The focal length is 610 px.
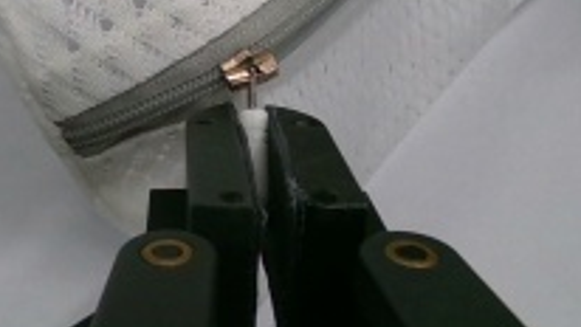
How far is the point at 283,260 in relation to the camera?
8.7 cm

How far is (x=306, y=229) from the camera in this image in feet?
0.27

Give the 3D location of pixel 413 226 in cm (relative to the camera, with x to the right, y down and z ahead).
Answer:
(3.6, 1.9, 19.6)

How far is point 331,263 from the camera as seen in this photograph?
0.08 meters

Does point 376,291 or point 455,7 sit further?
point 455,7

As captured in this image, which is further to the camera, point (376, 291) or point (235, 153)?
point (235, 153)

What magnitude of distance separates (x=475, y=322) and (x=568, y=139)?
0.678 ft

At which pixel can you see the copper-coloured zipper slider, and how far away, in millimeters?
[249,69], 130 millimeters

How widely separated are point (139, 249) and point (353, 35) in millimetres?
142

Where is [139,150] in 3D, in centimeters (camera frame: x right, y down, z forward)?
(-3.3, -0.3, 12.8)

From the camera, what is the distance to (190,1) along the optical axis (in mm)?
117

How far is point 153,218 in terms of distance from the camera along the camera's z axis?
87 millimetres

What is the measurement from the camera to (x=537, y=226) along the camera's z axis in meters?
0.23

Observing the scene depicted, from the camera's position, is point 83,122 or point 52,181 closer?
point 83,122

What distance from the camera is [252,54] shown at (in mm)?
132

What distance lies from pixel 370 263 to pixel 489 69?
0.18 meters

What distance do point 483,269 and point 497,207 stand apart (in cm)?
2.4

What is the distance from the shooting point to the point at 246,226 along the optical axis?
81 mm
